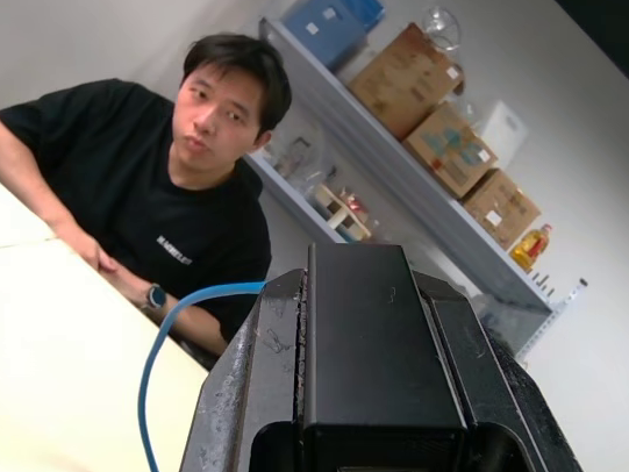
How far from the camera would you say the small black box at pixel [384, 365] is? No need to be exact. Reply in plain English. Estimated at 6 centimetres.
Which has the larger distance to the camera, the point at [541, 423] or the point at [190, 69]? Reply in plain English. Probably the point at [190, 69].
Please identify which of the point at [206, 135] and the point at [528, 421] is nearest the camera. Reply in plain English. the point at [528, 421]
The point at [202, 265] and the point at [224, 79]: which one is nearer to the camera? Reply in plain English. The point at [224, 79] sits closer.
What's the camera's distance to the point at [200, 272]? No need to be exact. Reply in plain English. Close to 97 centimetres.
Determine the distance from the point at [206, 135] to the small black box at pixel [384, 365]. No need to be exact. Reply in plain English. That's roughly 82 centimetres.
